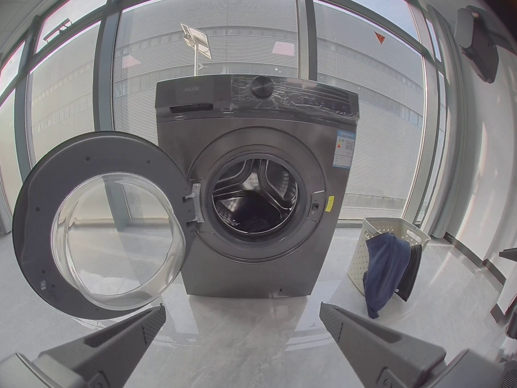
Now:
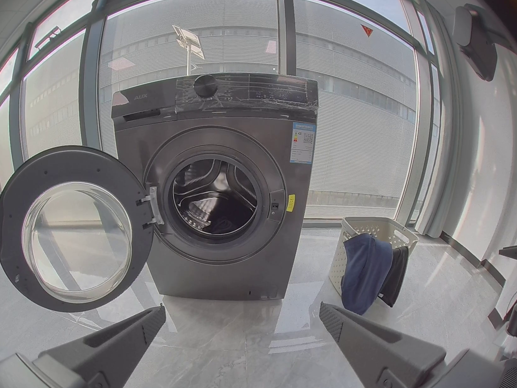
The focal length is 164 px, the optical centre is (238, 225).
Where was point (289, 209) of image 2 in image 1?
[327, 209]
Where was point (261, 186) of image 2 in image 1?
[305, 187]
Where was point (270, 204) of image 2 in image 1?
[311, 204]
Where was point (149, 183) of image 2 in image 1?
[192, 180]
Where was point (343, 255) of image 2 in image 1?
[365, 253]
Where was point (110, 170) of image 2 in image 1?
[159, 163]
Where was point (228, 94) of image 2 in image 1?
[284, 97]
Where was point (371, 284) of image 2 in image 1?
[392, 280]
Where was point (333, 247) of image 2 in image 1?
[349, 246]
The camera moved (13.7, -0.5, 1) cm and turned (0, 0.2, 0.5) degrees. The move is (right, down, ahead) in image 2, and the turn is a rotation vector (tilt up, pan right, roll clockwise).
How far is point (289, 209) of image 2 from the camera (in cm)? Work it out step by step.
Match in image 1: (327, 209)
Lens distortion: too large to triangulate
Estimated depth ≈ 49.3 cm
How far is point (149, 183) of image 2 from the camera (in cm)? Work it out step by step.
Match in image 1: (192, 180)
Lens distortion: too large to triangulate
Estimated depth ≈ 46.5 cm
